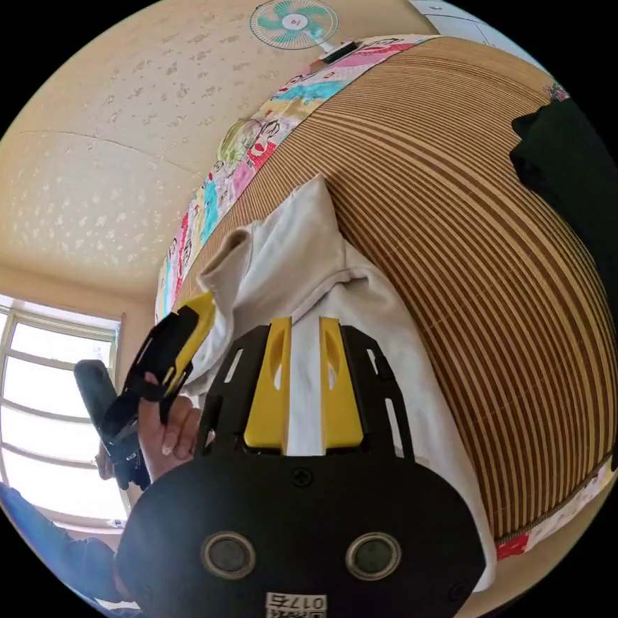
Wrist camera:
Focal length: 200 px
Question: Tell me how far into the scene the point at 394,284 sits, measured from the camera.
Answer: About 18.5 centimeters.

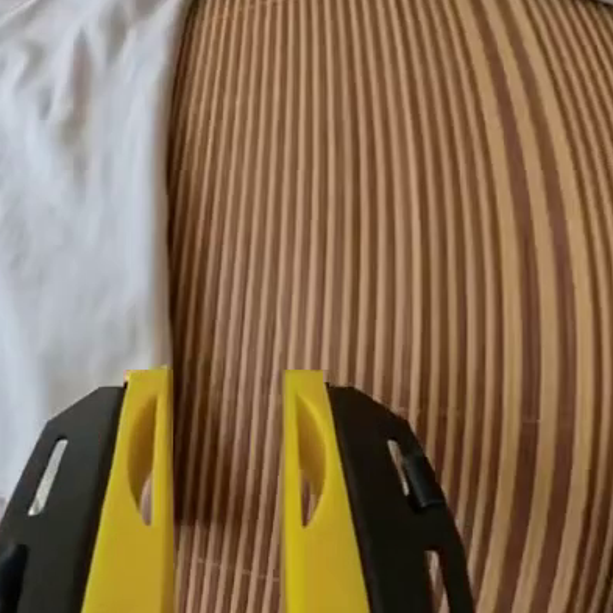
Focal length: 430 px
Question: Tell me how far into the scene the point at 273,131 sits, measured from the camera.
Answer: About 24.1 centimeters.

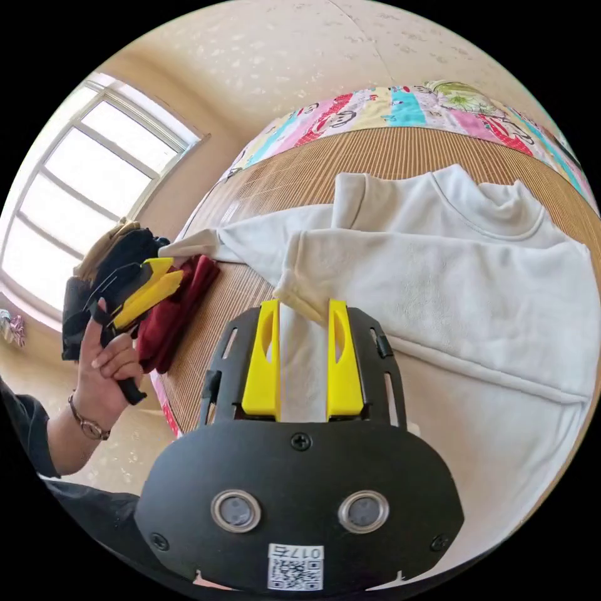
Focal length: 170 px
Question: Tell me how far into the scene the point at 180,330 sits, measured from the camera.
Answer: About 35.2 centimeters.

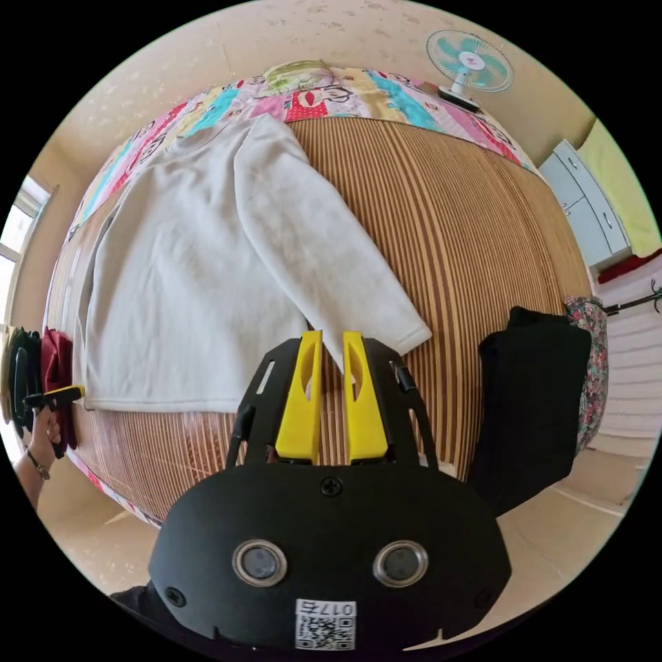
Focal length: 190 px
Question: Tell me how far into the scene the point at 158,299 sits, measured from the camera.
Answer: About 21.4 centimeters.

